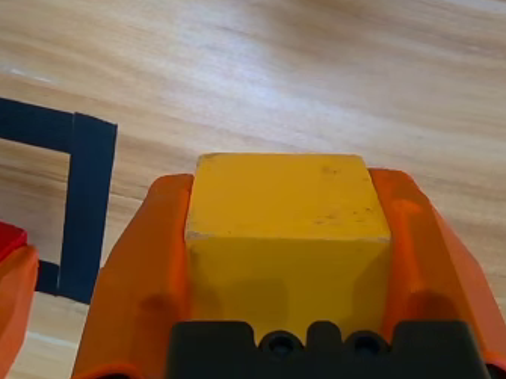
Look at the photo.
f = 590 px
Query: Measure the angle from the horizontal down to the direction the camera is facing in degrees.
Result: 63
